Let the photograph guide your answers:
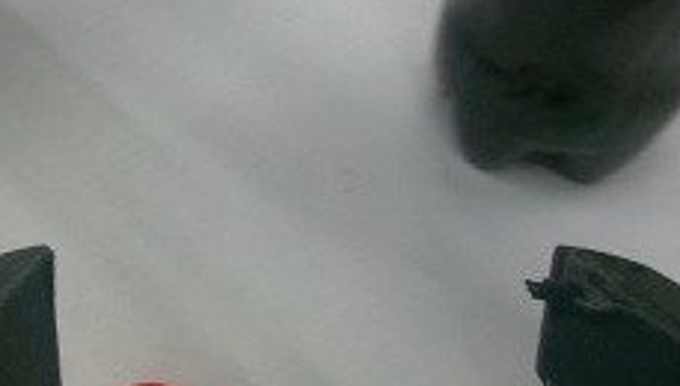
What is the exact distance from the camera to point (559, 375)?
9.1cm

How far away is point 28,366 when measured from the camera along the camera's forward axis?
0.254 feet

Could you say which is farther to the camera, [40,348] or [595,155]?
[595,155]

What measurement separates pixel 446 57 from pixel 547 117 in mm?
30

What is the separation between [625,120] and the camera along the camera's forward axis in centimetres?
15.6

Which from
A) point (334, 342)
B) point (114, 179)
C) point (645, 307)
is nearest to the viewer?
point (645, 307)

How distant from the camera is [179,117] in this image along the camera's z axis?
0.187 meters

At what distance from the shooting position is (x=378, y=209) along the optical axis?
17.1cm

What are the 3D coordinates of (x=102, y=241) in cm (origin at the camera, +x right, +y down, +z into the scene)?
(-6.2, 1.3, 16.1)

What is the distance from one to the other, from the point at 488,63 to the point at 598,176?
4.5 cm

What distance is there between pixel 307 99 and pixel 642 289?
4.96 inches

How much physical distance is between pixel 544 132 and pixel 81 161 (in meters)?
0.121

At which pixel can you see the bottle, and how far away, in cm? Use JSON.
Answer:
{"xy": [574, 51], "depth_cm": 14.2}

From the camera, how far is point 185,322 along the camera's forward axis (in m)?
0.149

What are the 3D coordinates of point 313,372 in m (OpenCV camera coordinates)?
(-0.006, 0.041, 0.144)

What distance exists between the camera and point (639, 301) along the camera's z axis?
0.080 metres

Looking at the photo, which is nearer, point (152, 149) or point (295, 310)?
point (295, 310)

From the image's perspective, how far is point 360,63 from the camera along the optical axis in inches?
8.00
